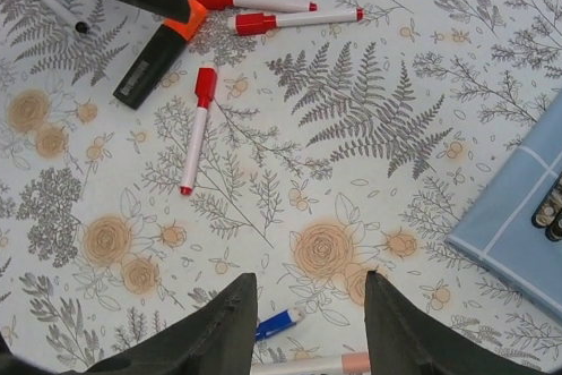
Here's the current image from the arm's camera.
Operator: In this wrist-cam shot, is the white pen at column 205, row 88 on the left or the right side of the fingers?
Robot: Left
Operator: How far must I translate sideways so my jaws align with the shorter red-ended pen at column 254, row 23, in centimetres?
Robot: Left by 4.9 centimetres
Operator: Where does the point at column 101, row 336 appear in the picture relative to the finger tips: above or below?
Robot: Below
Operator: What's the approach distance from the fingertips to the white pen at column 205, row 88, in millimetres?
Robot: 229 millimetres
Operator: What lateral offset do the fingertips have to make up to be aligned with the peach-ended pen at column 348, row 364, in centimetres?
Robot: Right by 2.4 centimetres
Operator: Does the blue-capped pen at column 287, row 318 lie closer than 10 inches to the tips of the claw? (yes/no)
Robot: Yes
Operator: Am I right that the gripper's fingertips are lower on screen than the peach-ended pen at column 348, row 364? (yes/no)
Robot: No
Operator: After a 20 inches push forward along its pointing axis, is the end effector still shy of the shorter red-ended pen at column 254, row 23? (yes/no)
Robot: No
